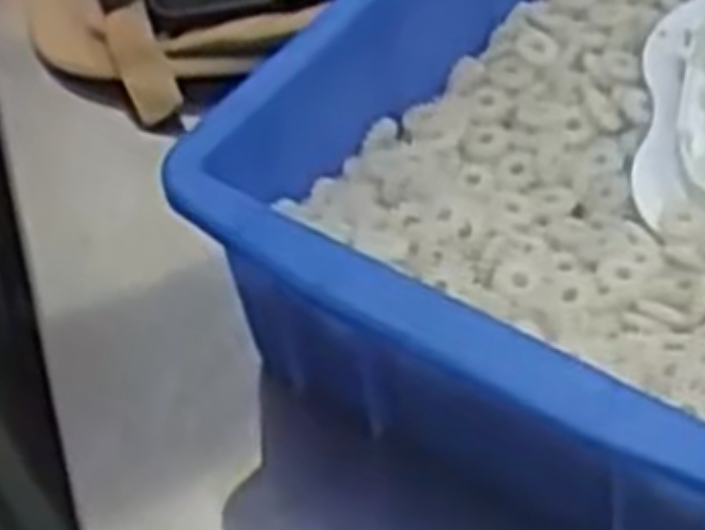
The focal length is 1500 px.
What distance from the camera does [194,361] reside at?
1.242 m

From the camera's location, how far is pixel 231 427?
4.153ft

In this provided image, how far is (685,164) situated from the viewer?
46.9cm

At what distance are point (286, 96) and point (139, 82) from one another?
0.413ft

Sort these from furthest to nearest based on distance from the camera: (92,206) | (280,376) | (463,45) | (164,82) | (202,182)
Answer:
(92,206)
(164,82)
(463,45)
(280,376)
(202,182)

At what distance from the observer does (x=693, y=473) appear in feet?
1.088

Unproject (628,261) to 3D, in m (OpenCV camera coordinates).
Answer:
(0.082, -0.001, 0.442)

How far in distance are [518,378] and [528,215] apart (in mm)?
123

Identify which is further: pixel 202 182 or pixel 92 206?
pixel 92 206

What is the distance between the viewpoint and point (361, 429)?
0.449 m

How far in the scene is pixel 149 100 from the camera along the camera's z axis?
557 mm

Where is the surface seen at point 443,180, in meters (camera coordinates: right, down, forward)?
(0.029, -0.027, 0.477)

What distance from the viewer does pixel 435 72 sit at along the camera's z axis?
49.5 centimetres

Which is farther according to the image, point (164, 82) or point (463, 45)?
point (164, 82)

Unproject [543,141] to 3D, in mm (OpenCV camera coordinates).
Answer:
(62, -40, 487)

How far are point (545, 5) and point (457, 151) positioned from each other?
2.88 inches

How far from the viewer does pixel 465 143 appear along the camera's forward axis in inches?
19.33

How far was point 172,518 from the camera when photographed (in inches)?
51.58

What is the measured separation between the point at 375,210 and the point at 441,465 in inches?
3.04

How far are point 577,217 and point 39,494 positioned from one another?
35.78 inches

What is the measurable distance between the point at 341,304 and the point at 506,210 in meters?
0.108

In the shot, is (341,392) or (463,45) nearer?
(341,392)

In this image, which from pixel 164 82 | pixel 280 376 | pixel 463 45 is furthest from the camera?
pixel 164 82
